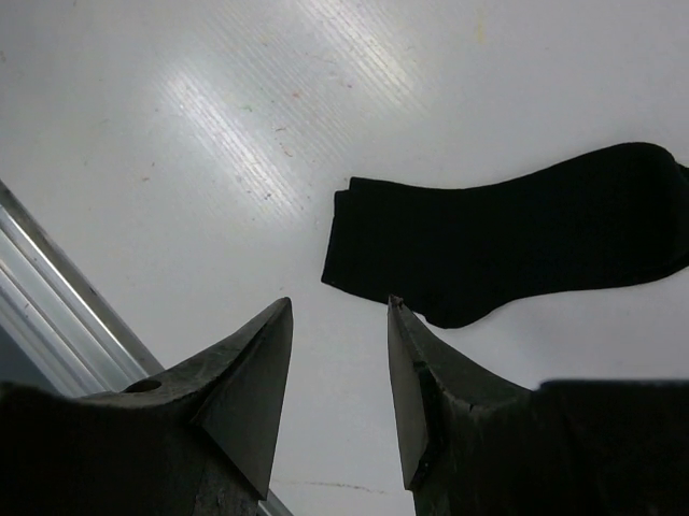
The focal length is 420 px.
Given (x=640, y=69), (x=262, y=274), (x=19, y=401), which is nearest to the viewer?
(x=19, y=401)

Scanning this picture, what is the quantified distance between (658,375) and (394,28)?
0.31 m

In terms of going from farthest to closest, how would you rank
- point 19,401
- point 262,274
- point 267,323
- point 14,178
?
point 14,178
point 262,274
point 267,323
point 19,401

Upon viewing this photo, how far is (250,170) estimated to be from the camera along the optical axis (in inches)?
13.10

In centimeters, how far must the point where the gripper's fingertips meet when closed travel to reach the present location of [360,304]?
18.6

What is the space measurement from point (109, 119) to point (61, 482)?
38.0cm

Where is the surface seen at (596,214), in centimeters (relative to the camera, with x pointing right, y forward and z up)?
(16.6, 28.6, 2.8)

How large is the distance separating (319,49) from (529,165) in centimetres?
17.2

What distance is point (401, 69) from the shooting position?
0.30 meters

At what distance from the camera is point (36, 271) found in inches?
15.18

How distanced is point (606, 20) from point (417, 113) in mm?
132

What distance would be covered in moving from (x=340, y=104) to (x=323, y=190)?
64mm

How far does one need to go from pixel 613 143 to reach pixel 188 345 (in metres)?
0.36

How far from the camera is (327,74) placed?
1.016ft

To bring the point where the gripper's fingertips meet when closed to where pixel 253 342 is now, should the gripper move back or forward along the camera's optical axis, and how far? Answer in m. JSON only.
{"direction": "back", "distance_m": 0.047}

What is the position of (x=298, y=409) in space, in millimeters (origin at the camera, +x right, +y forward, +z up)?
(-46, 359, -130)

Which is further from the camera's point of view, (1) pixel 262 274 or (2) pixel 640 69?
(1) pixel 262 274

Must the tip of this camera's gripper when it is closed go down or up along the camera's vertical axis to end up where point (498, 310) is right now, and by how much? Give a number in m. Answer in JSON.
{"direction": "down", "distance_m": 0.022}

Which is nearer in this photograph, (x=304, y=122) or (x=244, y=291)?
(x=304, y=122)

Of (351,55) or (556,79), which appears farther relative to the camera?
(351,55)

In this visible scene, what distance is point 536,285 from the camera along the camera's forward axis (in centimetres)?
30.3

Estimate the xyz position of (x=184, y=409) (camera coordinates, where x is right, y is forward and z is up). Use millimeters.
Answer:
(-24, 59, -22)

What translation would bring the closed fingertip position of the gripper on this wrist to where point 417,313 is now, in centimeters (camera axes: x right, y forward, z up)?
(5.4, 17.3, -2.5)

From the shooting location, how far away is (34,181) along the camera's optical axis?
372mm

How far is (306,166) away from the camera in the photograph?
0.32m

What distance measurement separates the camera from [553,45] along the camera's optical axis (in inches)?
10.95

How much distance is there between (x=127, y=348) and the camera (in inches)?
15.05
